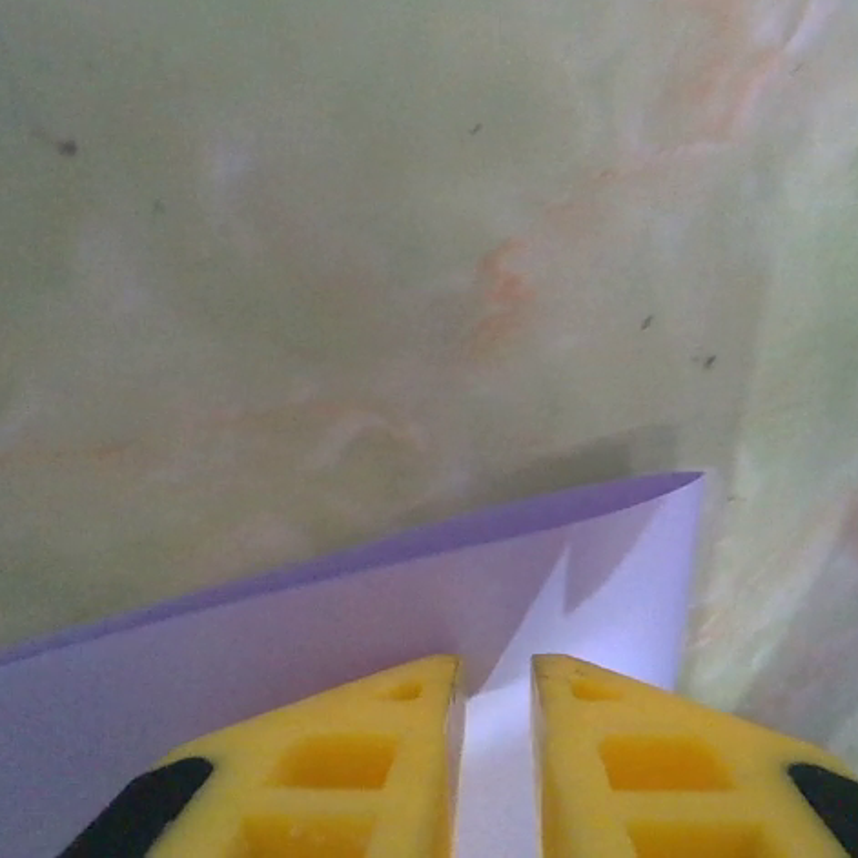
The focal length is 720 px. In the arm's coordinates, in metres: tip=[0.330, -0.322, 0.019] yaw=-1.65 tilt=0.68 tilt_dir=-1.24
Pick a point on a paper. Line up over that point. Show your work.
Paper: pixel (28, 735)
Going straight down, the gripper lands at: (481, 632)
Error right in the image ~ -0.052 m
Error up in the image ~ 0.006 m, ignoring height (the point only appears below the landing spot because of the viewpoint)
Image right, in the arm's axes = (cos(yaw), sin(yaw)) = (cos(-1.65), sin(-1.65)) = (-0.079, -0.997)
Image up, in the arm's axes = (-sin(yaw), cos(yaw)) = (0.997, -0.079)
Move = error right * image right + error up * image up = -0.052 * (-0.079, -0.997) + 0.006 * (0.997, -0.079) = (0.010, 0.051) m
Goal = tip + move = (0.330, -0.322) + (0.010, 0.051) = (0.340, -0.271) m
Distance to move = sqrt(0.010**2 + 0.051**2) = 0.052 m
Lined up already (within 0.02 m)? 0.052 >= 0.02, so no
